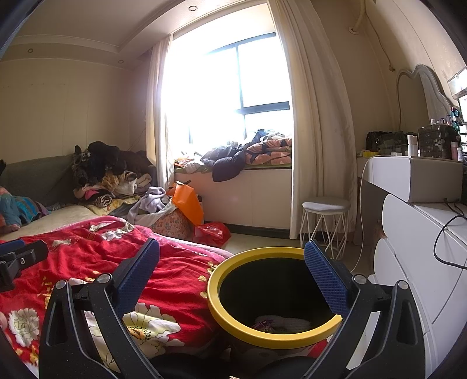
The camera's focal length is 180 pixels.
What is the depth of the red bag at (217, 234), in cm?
174.2
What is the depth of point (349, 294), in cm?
6.1
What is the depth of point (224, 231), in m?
1.70
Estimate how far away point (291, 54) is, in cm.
108.1
